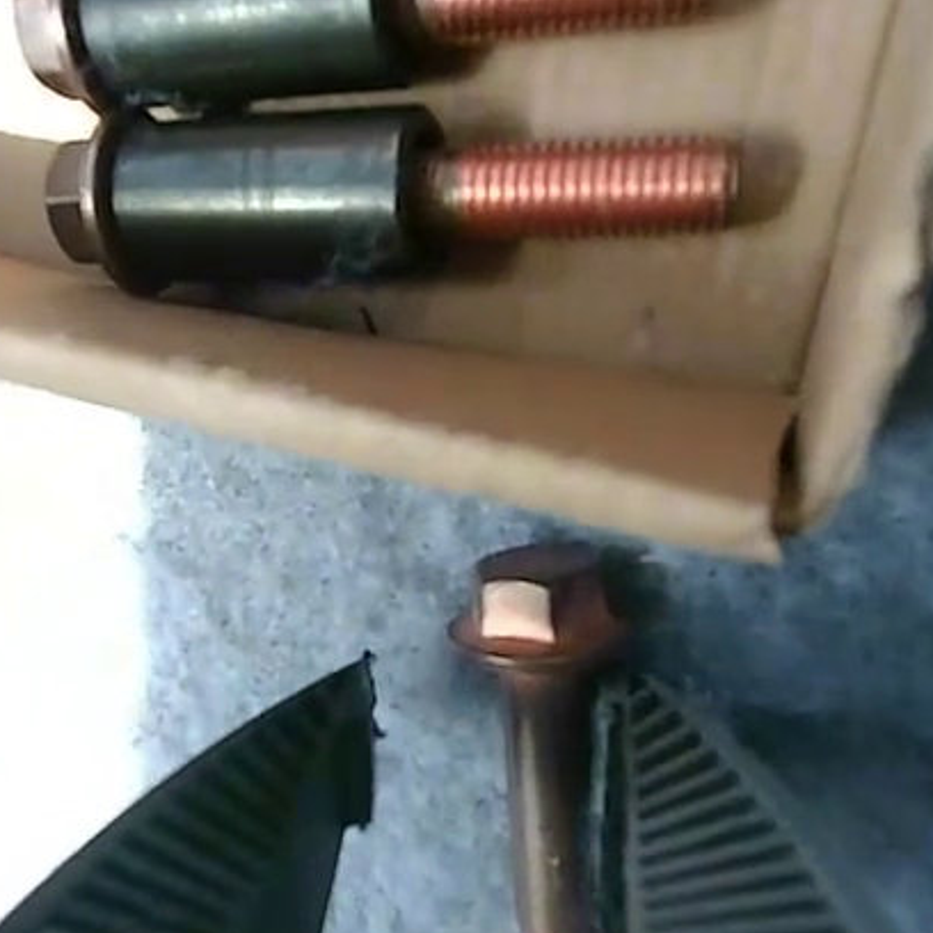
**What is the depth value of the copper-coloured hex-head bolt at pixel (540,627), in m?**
0.106

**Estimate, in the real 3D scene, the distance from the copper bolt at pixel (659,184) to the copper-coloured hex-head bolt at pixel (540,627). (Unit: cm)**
4.4

